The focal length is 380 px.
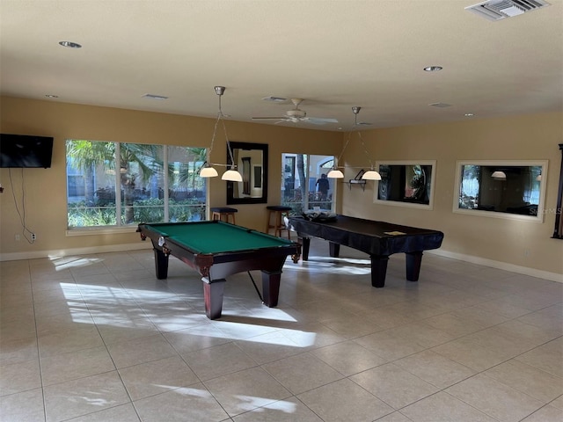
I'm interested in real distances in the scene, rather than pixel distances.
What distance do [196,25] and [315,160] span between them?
690cm

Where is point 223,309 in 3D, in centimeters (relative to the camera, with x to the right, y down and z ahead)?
(-67, 114, 439)

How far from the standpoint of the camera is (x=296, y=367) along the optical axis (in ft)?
10.4

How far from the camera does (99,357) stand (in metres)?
3.24

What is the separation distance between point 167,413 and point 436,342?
2.56m

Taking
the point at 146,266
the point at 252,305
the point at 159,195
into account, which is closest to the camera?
the point at 252,305

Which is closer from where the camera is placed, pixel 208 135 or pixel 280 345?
pixel 280 345

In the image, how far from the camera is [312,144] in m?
9.33

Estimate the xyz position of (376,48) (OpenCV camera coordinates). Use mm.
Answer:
(814, -1385, 3246)

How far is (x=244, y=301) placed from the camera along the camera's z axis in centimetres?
468

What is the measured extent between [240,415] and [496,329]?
2.98 meters

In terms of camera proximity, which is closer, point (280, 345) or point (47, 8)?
point (47, 8)

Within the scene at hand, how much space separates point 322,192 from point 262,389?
7.38 m

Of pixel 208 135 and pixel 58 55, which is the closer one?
pixel 58 55

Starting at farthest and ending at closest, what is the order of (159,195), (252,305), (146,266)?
1. (159,195)
2. (146,266)
3. (252,305)

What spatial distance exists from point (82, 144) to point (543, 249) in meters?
8.02

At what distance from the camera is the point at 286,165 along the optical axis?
9125 mm

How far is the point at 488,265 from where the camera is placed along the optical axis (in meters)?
6.85

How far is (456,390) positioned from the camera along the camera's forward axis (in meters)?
2.88

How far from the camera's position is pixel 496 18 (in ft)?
8.37

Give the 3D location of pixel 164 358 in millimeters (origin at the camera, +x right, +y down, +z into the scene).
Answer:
(-995, 1258, 3250)

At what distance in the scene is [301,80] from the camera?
14.5 ft

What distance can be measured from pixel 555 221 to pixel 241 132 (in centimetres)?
595
